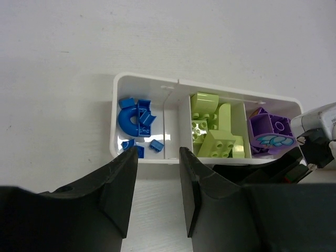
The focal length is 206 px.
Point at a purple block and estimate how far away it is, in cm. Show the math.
Location: (270, 131)
Edge pixels: (247, 123), (294, 142)
Size in the image = √((294 - 247)² + (142 - 123)²) = 51 px
Real size ≈ 6.4 cm
Distance from the camera = focal length × real size / size in the image = 206 × 6.4 / 51 = 25.9 cm
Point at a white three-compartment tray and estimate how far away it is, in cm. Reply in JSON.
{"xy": [147, 78], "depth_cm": 23.1}
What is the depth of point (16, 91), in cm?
23.5
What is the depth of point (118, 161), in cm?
11.0
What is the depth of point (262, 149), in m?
0.30
